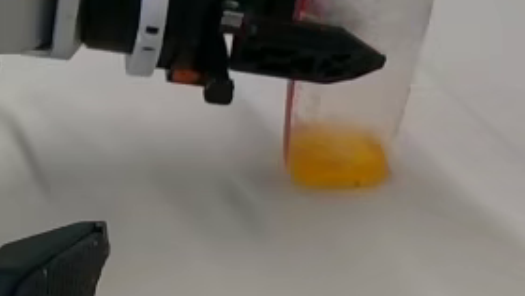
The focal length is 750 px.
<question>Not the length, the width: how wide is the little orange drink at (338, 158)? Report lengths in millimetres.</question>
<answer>34</answer>
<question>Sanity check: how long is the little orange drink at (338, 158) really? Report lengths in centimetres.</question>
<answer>5.7</answer>
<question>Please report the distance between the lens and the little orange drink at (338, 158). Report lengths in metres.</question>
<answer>0.395</answer>
